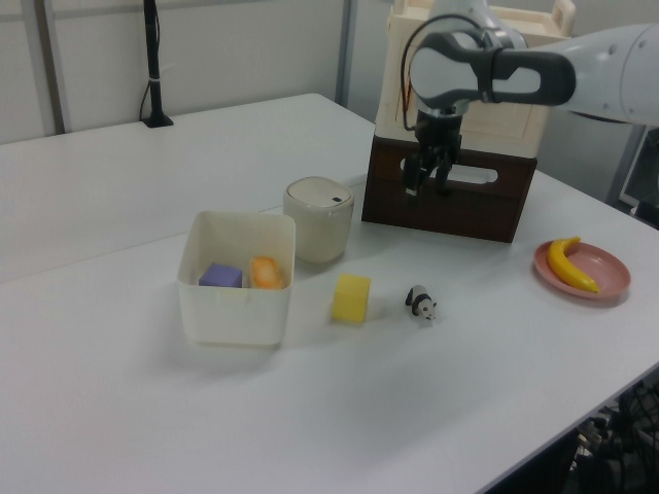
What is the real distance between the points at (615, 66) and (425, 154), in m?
0.39
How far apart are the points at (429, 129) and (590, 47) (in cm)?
34.4
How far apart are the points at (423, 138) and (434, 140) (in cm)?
1.8
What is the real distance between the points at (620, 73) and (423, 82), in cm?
25.9
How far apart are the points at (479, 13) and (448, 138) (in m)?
0.20
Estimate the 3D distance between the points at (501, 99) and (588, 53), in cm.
11.3
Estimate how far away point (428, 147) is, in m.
1.04
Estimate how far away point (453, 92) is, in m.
0.83
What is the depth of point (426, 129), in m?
1.02
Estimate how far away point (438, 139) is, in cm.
102.5
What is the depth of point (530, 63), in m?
0.73
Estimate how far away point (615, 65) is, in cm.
68.3
